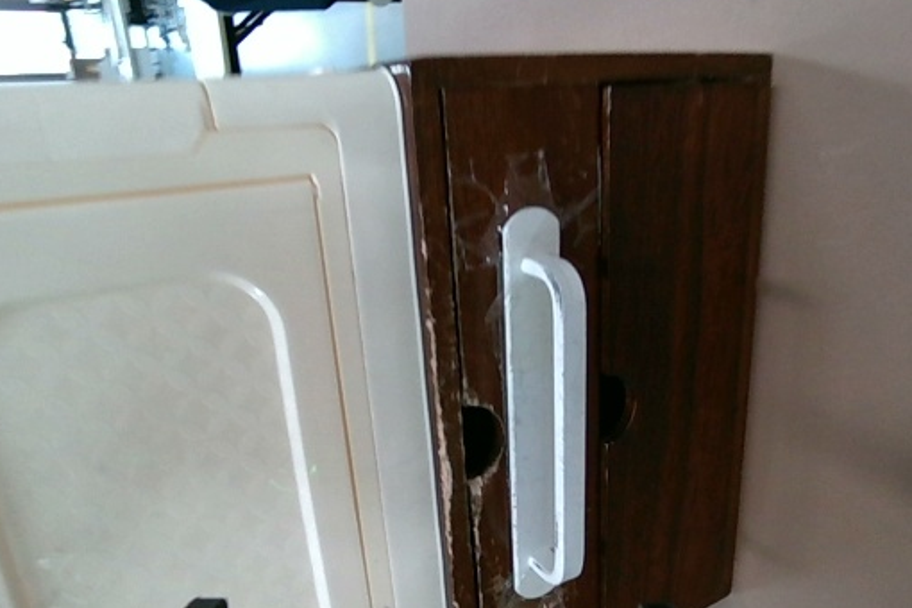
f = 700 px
Question: What's the end-to-end length of the long white bar handle at pixel (x=542, y=290)?
Answer: Maybe 0.190 m.

